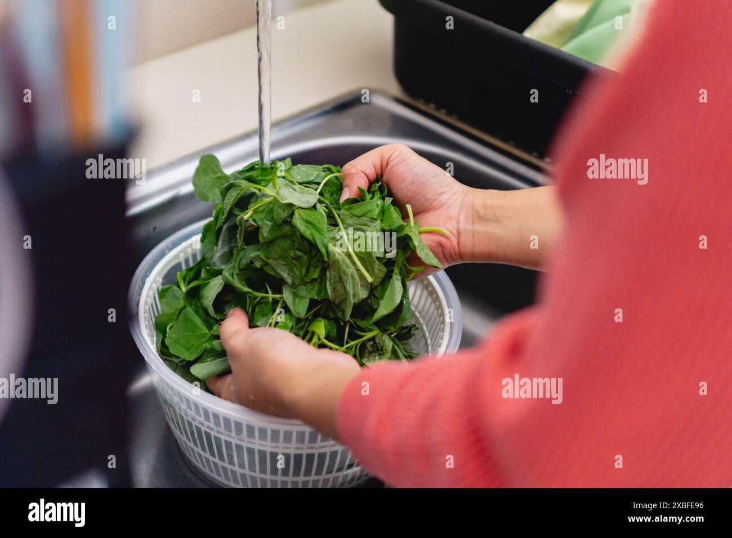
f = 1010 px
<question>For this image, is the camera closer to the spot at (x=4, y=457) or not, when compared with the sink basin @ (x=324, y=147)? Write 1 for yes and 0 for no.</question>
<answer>1</answer>
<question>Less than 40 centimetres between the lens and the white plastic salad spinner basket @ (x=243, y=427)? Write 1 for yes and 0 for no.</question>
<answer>0</answer>
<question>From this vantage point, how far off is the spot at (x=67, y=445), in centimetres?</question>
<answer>Approx. 75.0 centimetres.</answer>
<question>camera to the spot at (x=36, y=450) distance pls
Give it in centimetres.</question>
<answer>Approx. 74.4 centimetres.</answer>
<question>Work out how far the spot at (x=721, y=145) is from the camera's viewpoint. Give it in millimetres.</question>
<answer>Approx. 454 millimetres.</answer>
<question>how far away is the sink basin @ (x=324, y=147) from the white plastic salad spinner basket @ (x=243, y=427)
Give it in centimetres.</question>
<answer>Approx. 33.0 centimetres.</answer>
